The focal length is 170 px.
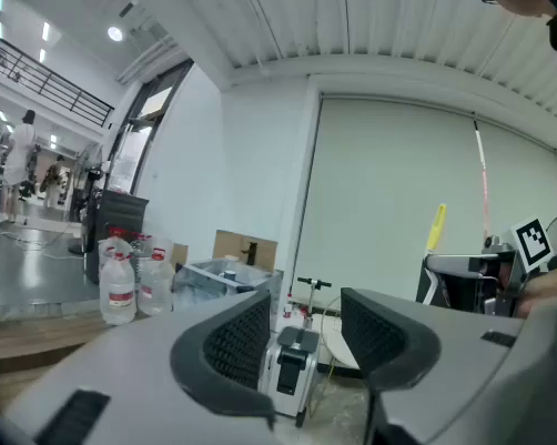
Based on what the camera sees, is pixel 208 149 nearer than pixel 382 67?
No

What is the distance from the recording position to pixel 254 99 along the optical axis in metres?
1.603

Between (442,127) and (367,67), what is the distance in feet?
3.217

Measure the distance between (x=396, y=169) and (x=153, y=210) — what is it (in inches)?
111.39

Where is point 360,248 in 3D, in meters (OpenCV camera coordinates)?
(0.672, 0.225, 1.284)

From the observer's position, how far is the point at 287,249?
128.5 centimetres

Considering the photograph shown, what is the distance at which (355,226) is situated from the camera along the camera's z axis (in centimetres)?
130.9

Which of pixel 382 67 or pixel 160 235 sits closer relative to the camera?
pixel 382 67

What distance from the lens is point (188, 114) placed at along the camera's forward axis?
2007mm

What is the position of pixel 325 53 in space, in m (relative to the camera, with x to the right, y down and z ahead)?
(0.431, -1.776, 1.204)

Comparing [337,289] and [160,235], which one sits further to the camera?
[160,235]

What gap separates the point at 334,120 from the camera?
1.439 m

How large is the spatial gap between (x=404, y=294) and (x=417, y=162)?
3.897 feet

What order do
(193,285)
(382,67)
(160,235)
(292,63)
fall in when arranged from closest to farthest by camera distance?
(193,285), (382,67), (292,63), (160,235)

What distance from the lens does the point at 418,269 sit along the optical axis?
1.087 meters

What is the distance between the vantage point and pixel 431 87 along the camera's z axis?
0.907 metres

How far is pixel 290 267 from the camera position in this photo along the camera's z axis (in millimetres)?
1373

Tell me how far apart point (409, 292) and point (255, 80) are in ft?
8.996

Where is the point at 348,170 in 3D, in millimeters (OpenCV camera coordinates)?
(627, -468, 1359)

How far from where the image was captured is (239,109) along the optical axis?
1.662 metres

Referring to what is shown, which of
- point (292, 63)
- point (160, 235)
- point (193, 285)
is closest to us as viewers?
point (193, 285)

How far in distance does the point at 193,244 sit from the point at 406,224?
79.16 inches

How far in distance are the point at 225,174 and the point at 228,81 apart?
126.9 cm
